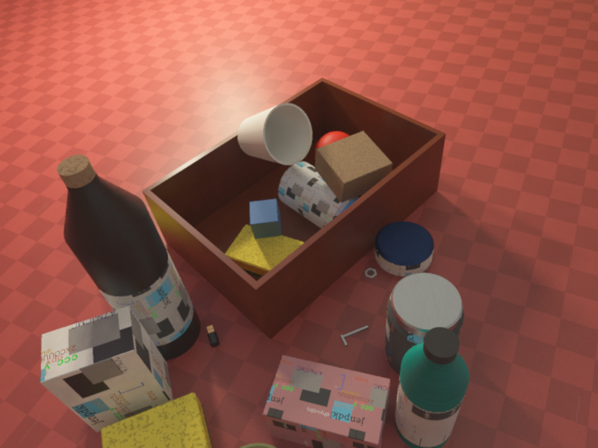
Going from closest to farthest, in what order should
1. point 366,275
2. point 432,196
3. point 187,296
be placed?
point 187,296 < point 366,275 < point 432,196

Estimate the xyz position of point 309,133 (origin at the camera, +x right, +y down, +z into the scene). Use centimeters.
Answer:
(1.6, -14.0, 75.3)

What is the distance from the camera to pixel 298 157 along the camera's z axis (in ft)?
2.463

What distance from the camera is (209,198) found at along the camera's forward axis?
811 millimetres

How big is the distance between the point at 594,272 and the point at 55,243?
842mm

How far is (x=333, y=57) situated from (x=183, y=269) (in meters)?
0.660

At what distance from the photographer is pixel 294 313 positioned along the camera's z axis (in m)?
0.676

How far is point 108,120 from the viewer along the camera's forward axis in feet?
3.486

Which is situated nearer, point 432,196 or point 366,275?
point 366,275

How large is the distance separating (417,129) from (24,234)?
69.0cm

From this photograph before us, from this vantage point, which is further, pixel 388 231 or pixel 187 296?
pixel 388 231

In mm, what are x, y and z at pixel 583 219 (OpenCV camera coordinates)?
(437, -6, 749)

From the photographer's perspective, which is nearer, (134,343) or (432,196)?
(134,343)

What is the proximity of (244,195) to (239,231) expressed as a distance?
8.6cm

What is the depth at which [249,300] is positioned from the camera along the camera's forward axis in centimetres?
62.6

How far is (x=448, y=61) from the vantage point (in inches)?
42.75

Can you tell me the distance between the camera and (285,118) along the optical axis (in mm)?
769

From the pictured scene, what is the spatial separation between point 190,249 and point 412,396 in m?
0.378

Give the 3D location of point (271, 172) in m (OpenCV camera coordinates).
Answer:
(-0.050, -0.093, 0.889)

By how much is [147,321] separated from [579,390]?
1.711ft

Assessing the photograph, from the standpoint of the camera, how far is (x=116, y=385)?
545 mm

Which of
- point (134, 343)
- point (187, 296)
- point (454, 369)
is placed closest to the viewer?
point (454, 369)

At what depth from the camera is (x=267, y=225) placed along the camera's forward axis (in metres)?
0.720
